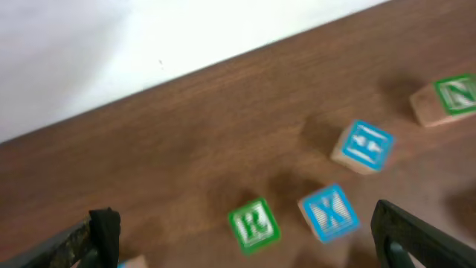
Prompt: How should I move, left or right, to get my gripper in line with the blue cube seen at (363, 146)? Tell me briefly.
Response: Going by the photo, right.

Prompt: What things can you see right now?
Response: Small blocks with green or blue faces, a brown tabletop, a white surface behind it, and dark gripper fingers.

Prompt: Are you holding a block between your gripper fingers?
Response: No, the gripper is open.

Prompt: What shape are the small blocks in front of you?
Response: They are roughly cube-shaped, with square faces.

Prompt: How far is the blue cube seen at (363, 146) beyond where the jaws currently end, along the gripper axis? Tell me briefly.
Response: Roughly 3.5in.

